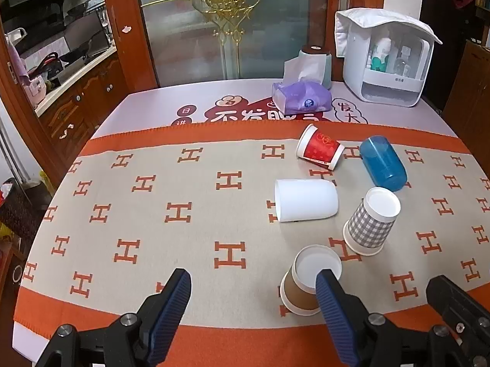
Claim one: the blue cup seen at (383, 163) sits left of the purple tissue pack. Claim two: the blue cup seen at (383, 163) sits right of the purple tissue pack. Which claim is false, the second claim or the first claim?
Answer:
The first claim.
Is it false that the grey checked cup seen at (372, 223) sits left of the photo's centre?
Answer:
Yes.
A list sorted from nearest to farthest from the camera puts the red cup seen at (319, 148) before the brown paper cup seen at (309, 286). Is that order correct or wrong?
Answer:
Wrong.
If you cut the picture in two and binned the half without the part of the white storage box seen at (388, 67), which half, right or left, did you bin?
Answer:
Left.
Under the convention that brightness falls off with distance from the lens in a depth image, which object shows up more brightly, the grey checked cup seen at (372, 223) or the purple tissue pack?
Answer:
The grey checked cup.
